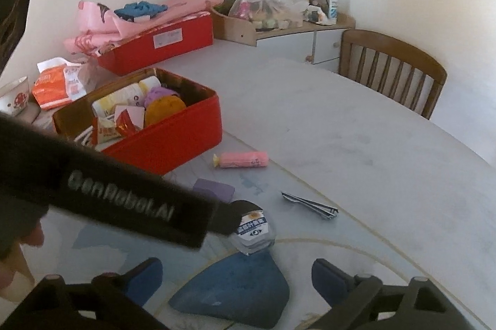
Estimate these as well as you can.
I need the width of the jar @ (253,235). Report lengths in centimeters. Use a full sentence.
The width across the jar @ (253,235) works out to 3.7 cm.
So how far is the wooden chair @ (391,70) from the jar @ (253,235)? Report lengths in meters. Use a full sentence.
The distance from the wooden chair @ (391,70) to the jar @ (253,235) is 1.006 m.
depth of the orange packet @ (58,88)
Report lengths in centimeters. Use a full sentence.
From the viewpoint of this photo, the orange packet @ (58,88) is 41.1 cm away.
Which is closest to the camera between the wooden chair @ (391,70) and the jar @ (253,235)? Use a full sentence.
Of the wooden chair @ (391,70) and the jar @ (253,235), nearest the camera position is the jar.
